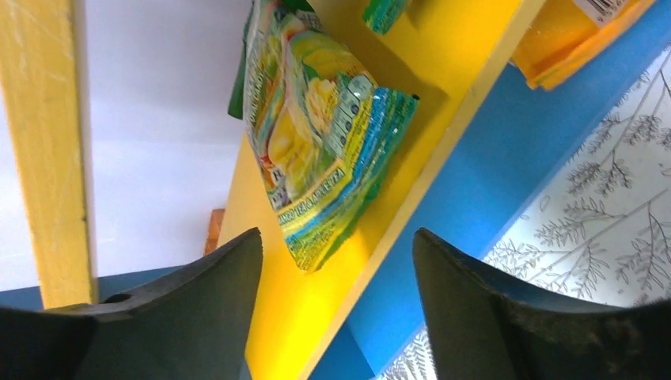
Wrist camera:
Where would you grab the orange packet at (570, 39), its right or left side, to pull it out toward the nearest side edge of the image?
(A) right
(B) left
(A)
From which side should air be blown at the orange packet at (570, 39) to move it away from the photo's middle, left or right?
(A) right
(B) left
(B)
